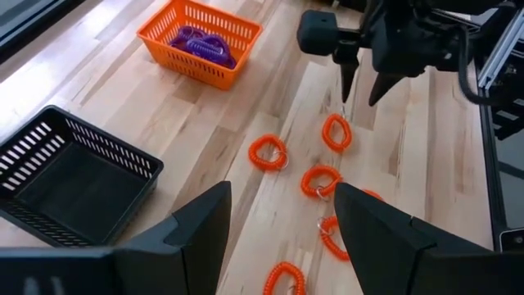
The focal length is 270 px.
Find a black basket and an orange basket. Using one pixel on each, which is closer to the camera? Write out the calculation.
Black basket: pixel (79, 177), depth: about 31.4 cm
Orange basket: pixel (182, 12), depth: about 43.5 cm
Depths: 31.4 < 43.5
Answer: black basket
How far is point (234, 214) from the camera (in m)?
0.322
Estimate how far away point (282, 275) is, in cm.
29.4
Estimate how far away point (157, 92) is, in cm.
39.4
